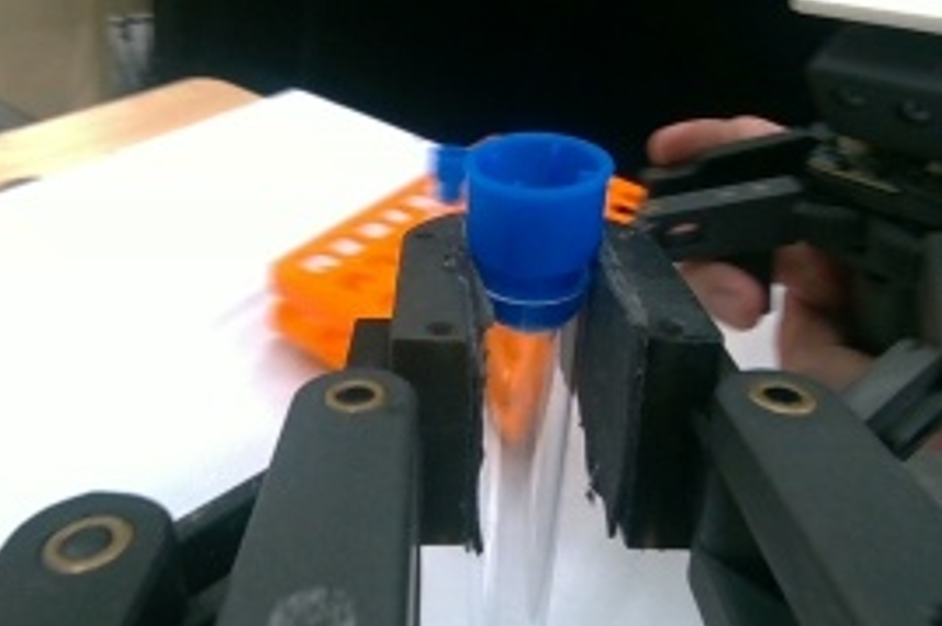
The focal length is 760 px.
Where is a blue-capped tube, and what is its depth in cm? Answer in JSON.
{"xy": [541, 285], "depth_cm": 9.6}
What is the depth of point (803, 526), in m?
0.056
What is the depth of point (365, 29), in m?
1.350
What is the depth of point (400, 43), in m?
1.314
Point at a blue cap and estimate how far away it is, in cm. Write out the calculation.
Pixel: (555, 232)
Edge pixels: (539, 134), (539, 326)
Size in pixels = 326 - 134 = 192 px
Physical size ~ 2.5 cm
Depth = focal length * physical size / size in pixels = 760 * 2.5 / 192 = 9.9 cm
